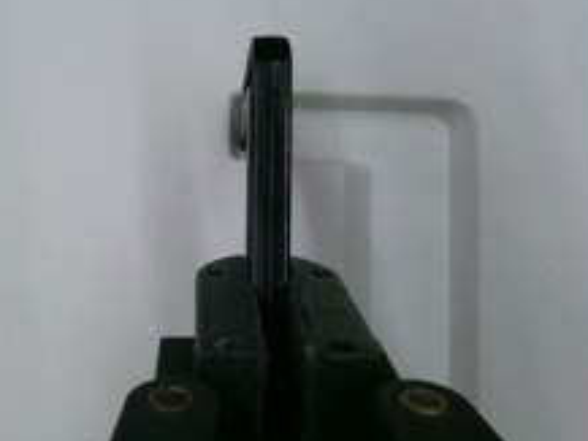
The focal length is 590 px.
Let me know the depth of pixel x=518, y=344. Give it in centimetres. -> 17.5 centimetres.
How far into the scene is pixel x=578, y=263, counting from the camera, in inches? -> 7.1 inches.
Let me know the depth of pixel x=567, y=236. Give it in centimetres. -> 18.1 centimetres.
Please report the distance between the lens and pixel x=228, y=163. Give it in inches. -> 6.7 inches.
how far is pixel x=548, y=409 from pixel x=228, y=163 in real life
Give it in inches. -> 4.5 inches.
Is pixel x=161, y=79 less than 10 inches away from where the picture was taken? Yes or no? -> Yes.
